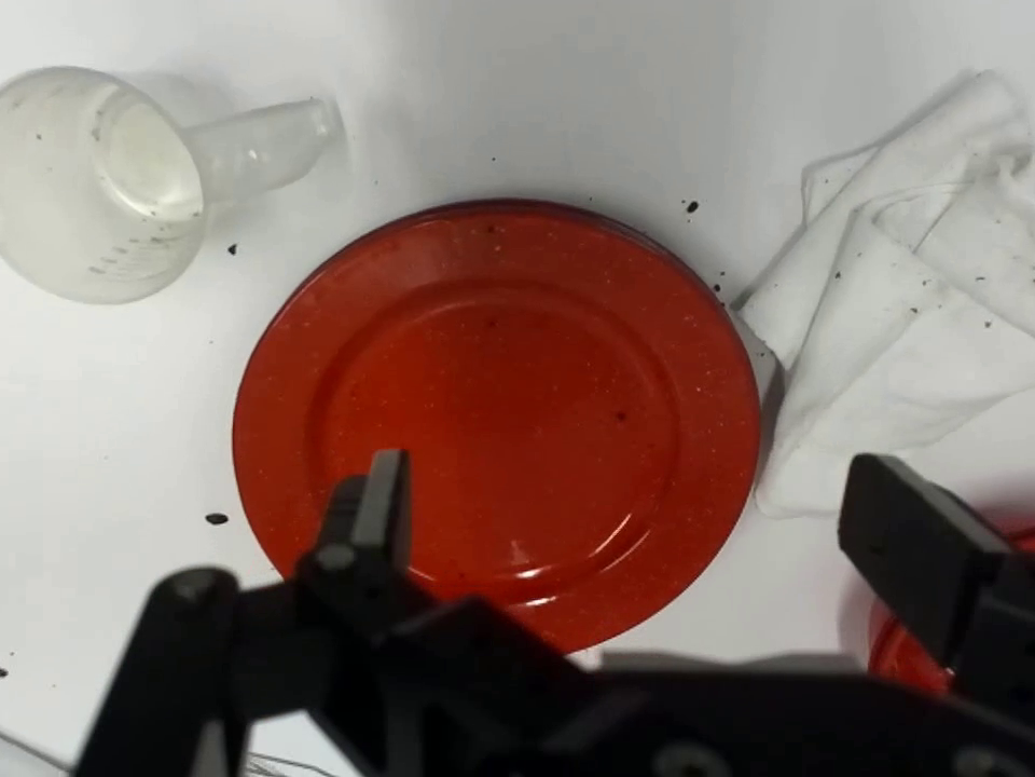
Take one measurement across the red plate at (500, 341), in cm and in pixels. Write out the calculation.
Physical size ≈ 25.1 cm
Edge pixels: (260, 342), (750, 480)
Size in the image = √((750 − 260)² + (480 − 342)²) = 509 px
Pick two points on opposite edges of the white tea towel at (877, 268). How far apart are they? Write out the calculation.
Physical size ≈ 14.1 cm
Edge pixels: (824, 164), (958, 425)
Size in the image = √((958 − 824)² + (425 − 164)²) = 293 px
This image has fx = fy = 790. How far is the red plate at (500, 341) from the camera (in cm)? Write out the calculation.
Distance = focal length × physical size / size in the image = 790 × 25.1 / 509 = 39.0 cm
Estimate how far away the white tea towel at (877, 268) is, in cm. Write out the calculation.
Distance = focal length × physical size / size in the image = 790 × 14.1 / 293 = 38.0 cm
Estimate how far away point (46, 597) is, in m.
0.454
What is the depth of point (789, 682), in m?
0.095
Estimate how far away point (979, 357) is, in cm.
35.2
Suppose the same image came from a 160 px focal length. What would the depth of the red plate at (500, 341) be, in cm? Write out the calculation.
Distance = focal length × physical size / size in the image = 160 × 25.1 / 509 = 7.9 cm
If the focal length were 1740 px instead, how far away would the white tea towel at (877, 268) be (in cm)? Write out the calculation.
Distance = focal length × physical size / size in the image = 1740 × 14.1 / 293 = 83.7 cm
